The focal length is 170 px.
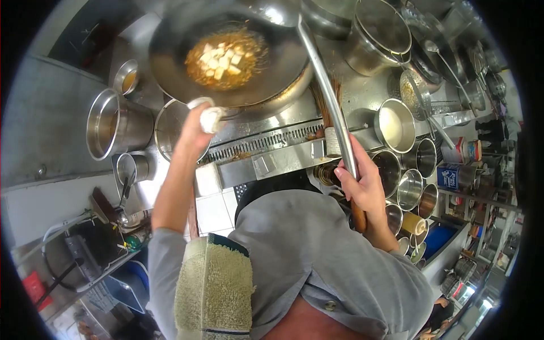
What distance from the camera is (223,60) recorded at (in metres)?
0.428

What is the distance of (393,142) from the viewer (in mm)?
510

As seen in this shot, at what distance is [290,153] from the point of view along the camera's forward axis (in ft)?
1.790

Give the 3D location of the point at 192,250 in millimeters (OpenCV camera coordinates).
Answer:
(-83, 92, 176)

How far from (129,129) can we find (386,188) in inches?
37.03

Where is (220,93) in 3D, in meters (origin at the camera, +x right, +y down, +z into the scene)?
(-0.113, -0.204, 0.412)

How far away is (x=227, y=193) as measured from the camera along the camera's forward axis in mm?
1391

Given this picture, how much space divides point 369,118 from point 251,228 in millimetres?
570

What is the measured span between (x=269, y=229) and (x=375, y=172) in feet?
0.652

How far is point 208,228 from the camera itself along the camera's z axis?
1.391 m

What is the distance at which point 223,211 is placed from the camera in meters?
1.383

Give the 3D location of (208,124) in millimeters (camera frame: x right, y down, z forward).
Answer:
(-111, -94, 327)

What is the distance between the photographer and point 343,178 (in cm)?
26.7

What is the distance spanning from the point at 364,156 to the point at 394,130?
0.451 meters

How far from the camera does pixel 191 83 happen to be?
398mm

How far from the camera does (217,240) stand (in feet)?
0.577
